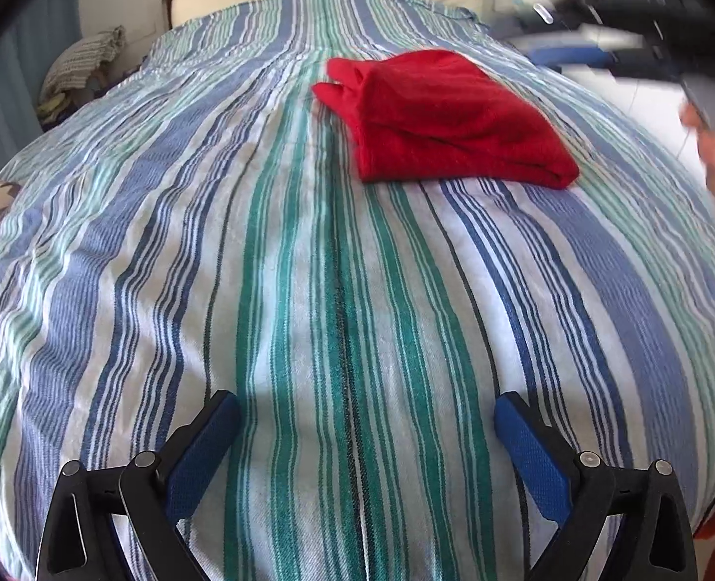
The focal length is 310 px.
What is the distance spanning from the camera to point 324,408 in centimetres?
9.5

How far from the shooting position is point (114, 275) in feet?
0.414

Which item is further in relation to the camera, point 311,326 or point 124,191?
point 124,191

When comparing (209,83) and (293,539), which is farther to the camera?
(209,83)

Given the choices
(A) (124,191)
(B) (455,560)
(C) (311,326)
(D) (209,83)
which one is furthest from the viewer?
(D) (209,83)

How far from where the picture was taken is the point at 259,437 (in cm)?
8.9

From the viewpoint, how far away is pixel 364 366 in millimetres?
105

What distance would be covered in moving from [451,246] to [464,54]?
0.716 metres

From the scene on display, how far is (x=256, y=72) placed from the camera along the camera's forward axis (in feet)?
1.292

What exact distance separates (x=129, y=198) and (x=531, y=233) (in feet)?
0.882

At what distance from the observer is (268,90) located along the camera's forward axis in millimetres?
304

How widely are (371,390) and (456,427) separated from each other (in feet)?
0.106

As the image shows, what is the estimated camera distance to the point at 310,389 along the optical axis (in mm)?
99

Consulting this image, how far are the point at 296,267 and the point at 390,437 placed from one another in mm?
79

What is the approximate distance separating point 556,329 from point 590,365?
0.97 inches

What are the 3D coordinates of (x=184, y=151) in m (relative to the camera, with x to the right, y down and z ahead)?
(-0.144, -0.118, 0.207)

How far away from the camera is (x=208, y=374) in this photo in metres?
0.099

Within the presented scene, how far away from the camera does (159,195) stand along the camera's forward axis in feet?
0.550

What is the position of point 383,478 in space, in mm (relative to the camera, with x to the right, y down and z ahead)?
(8, 58, 82)

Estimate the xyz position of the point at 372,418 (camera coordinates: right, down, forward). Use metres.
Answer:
(0.005, 0.042, 0.094)

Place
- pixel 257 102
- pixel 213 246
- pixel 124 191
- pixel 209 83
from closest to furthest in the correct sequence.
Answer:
pixel 213 246, pixel 124 191, pixel 257 102, pixel 209 83

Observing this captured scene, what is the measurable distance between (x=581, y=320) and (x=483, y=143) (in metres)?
0.143

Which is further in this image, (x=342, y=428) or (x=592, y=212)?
(x=592, y=212)
